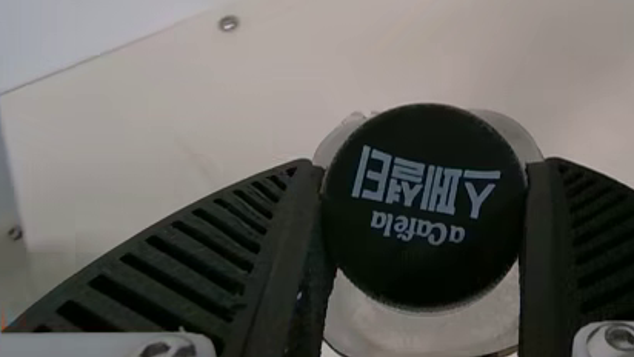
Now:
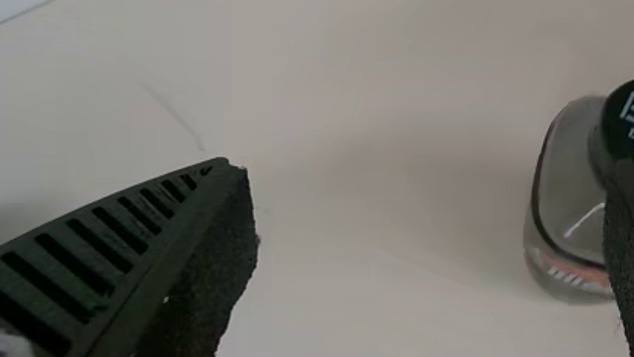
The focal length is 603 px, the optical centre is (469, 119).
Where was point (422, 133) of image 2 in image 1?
hidden
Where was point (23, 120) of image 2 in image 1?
[67, 168]
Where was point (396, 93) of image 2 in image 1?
hidden
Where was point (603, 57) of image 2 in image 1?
[597, 138]
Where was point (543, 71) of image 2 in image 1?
[541, 148]
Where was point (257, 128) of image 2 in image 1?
hidden
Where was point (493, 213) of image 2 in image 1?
hidden
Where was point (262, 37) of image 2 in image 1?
[286, 102]
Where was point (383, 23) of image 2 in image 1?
[397, 95]
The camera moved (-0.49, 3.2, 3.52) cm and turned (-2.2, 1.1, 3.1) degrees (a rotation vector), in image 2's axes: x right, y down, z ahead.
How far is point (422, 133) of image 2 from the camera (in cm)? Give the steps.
In image 1: hidden, so can't triangulate
Depth ≈ 36.1 cm
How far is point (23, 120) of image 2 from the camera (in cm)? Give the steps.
In image 1: (67, 168)
Lens distortion: small
With the camera's turn undone = (67, 168) rotated by (2.2, -1.1, -3.1) degrees = (54, 167)
Shift in y = 167 - 120 = 47 px
Pixels from centre = 167 - 119 = 48 px
Depth = (focal length * move down - pixels from centre * move ahead) / shift = (603 * 3.2 - 48 * 3.52) / 47 = (1929.6 - 168.96) / 47 = 1760.64 / 47 = 37.5 cm
